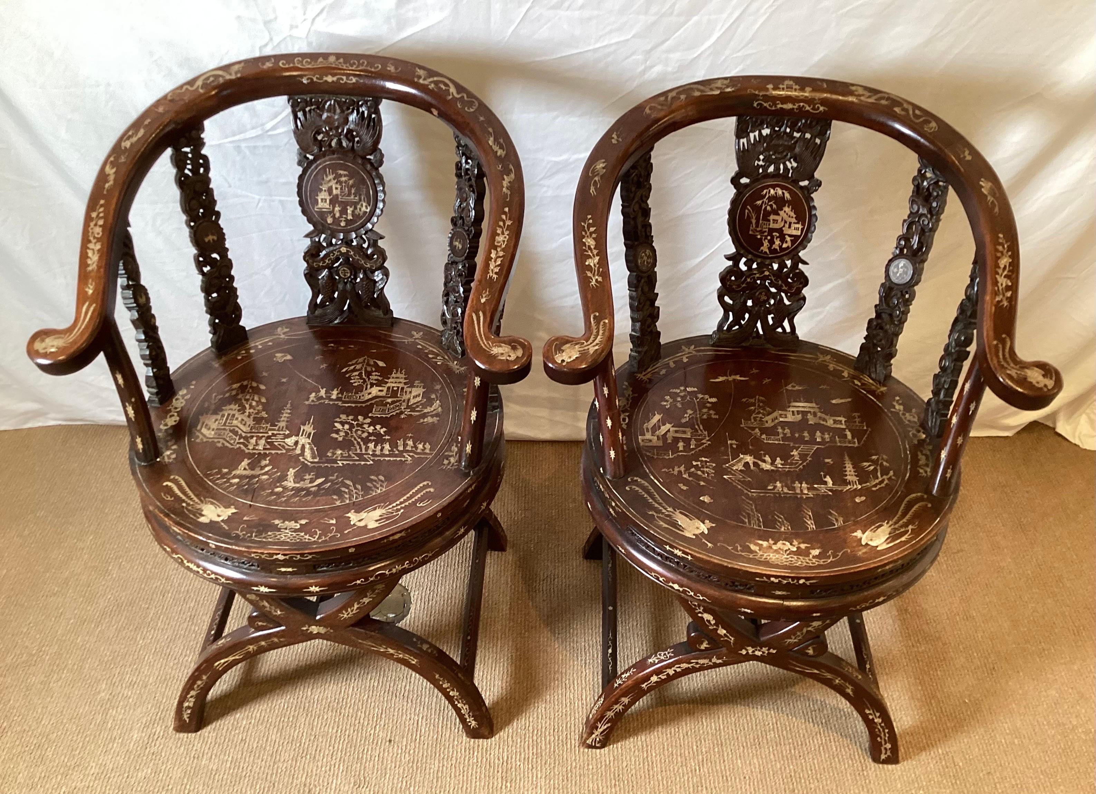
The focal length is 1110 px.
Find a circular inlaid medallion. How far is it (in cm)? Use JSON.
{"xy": [341, 193], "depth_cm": 161.0}
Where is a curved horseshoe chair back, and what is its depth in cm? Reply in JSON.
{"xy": [807, 106], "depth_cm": 148.7}
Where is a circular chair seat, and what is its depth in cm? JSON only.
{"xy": [317, 456], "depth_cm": 148.4}
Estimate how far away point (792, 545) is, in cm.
137.9
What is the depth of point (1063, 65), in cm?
161.8
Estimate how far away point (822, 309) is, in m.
1.946
